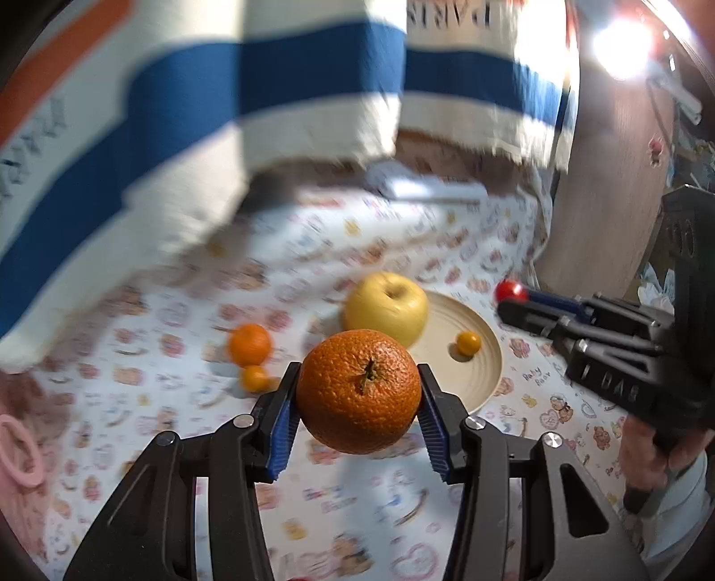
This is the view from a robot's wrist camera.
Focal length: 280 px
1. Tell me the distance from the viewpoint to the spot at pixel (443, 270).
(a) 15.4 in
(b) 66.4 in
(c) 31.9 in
(a)
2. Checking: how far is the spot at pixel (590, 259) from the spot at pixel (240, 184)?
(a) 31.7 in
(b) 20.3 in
(b)
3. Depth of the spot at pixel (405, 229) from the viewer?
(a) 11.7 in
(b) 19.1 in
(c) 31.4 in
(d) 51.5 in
(a)
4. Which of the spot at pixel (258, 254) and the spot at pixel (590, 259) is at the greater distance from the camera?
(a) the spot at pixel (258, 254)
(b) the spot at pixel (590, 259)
(b)
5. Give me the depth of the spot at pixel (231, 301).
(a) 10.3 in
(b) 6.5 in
(a)
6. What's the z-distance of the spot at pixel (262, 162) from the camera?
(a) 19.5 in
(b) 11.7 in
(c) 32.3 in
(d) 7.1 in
(d)
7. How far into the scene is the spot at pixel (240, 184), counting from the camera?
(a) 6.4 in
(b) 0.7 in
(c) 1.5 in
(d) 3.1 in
(a)
